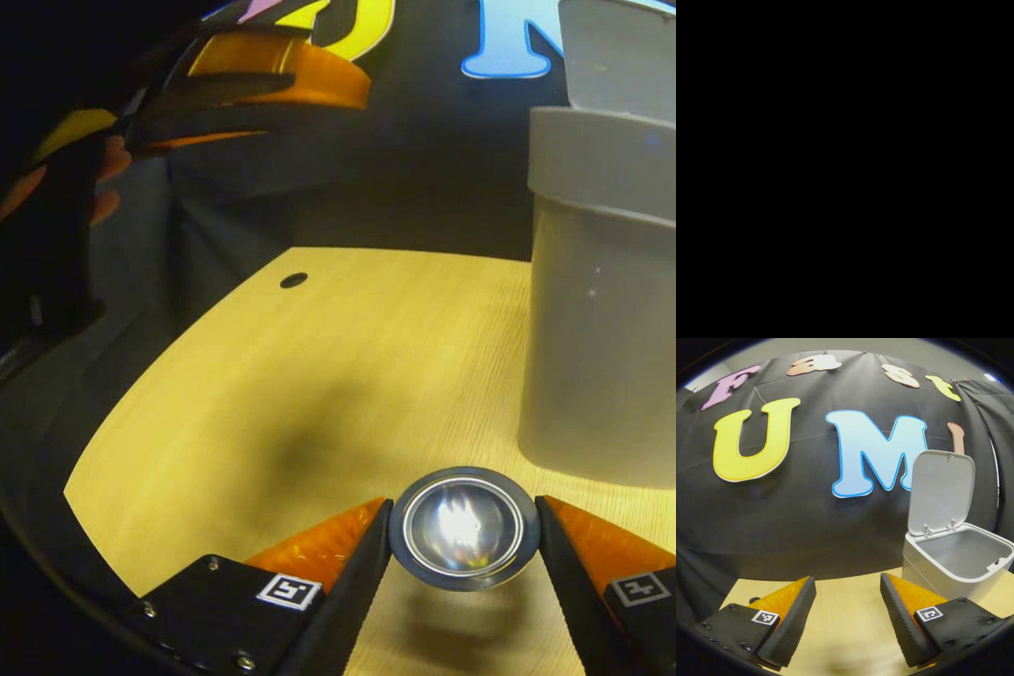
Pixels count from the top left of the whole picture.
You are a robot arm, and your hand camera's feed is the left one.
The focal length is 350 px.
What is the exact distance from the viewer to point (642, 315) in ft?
0.348

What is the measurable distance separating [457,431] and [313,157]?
0.598m

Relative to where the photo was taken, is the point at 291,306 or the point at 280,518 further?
the point at 291,306

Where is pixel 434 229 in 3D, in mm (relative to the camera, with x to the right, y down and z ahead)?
(159, -224, 560)

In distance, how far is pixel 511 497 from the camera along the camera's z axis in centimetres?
11.1

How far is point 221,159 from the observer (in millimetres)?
632

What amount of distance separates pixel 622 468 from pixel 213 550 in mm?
402

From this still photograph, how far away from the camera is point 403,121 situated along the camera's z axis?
1.417ft

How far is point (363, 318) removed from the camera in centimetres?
48.0

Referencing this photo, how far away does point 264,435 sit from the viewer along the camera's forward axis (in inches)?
14.34

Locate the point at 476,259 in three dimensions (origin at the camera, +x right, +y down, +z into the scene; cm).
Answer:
(23.3, -16.1, 54.1)

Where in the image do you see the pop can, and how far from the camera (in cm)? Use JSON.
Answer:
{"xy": [466, 527], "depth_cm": 10.9}

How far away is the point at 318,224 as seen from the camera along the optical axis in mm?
688

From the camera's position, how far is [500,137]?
36.9cm

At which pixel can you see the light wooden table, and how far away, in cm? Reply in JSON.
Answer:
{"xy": [334, 375], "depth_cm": 40.5}

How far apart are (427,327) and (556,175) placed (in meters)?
0.337

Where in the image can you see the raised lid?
[664,70]

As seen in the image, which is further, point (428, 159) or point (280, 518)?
point (428, 159)

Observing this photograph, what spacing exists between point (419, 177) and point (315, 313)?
1.000 ft

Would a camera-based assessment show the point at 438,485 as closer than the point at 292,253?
Yes
